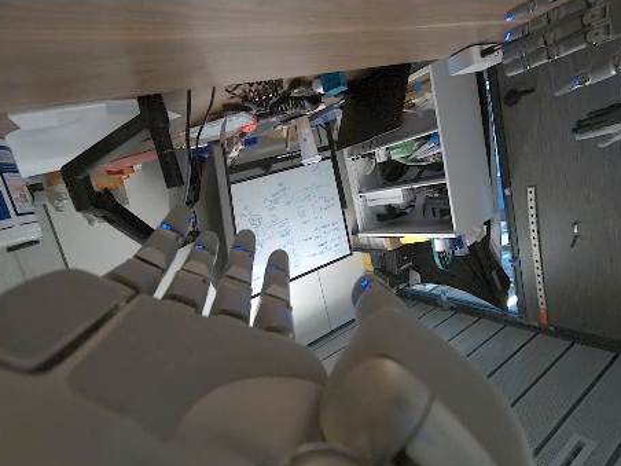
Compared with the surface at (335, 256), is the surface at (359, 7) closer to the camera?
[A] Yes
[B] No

[A]

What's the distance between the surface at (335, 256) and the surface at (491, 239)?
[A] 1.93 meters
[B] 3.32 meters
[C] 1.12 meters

[C]

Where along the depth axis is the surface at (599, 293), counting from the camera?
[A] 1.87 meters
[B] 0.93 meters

[A]

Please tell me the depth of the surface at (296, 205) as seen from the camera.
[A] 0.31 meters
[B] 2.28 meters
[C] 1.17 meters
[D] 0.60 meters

[B]

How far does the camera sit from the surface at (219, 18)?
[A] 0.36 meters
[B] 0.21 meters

[A]

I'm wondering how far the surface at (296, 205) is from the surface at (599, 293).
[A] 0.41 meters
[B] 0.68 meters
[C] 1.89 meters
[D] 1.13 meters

[C]

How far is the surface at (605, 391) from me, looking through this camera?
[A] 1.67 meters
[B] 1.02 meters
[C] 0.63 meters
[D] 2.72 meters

[A]

